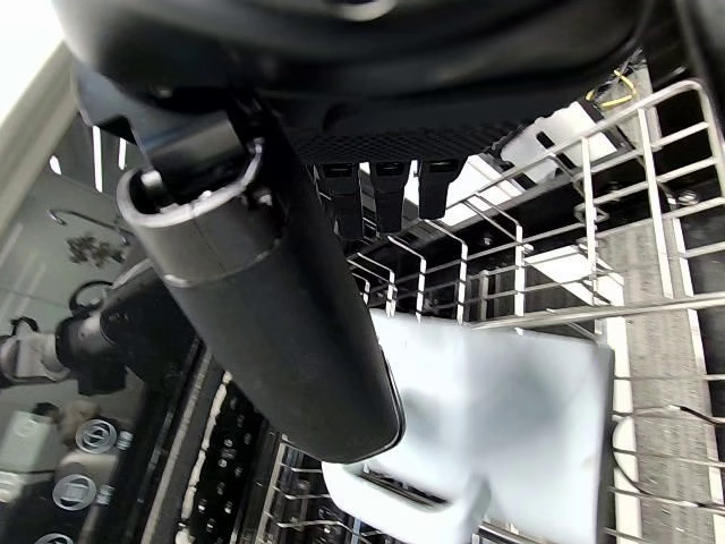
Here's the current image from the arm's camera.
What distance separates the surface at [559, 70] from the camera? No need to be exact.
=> It's about 5 centimetres away.
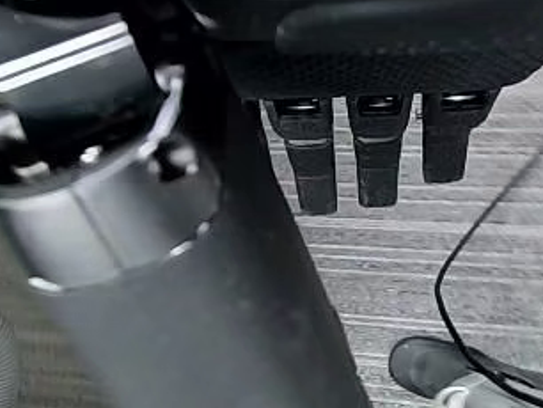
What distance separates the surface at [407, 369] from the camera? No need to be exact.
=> It's about 56 centimetres away.
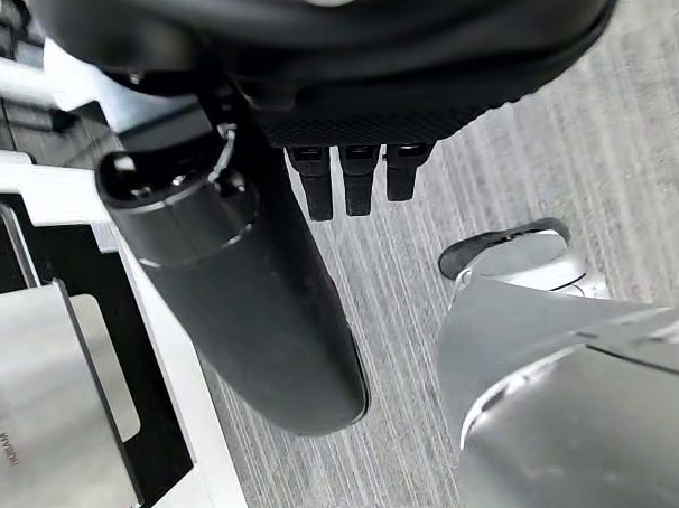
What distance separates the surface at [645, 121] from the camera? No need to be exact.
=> It's about 50 centimetres away.
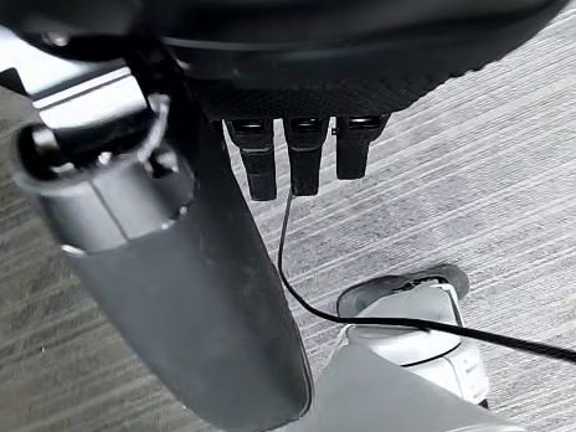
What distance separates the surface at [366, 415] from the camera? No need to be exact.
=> It's about 19 centimetres away.
